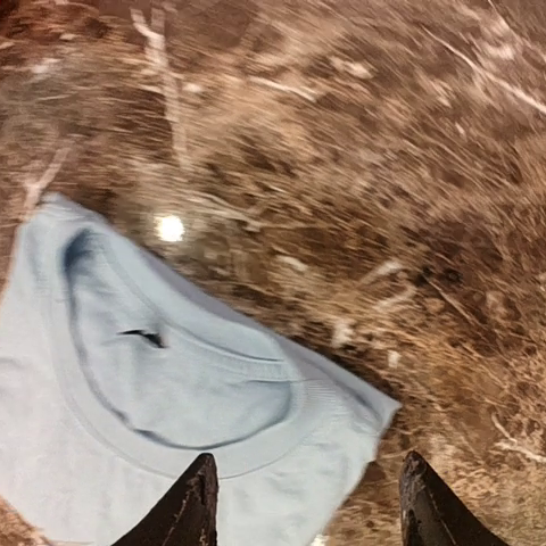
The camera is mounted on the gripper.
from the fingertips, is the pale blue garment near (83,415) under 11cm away no
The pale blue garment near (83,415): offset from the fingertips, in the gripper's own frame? 13.0cm to the left; 6.9cm down; 7.4cm forward
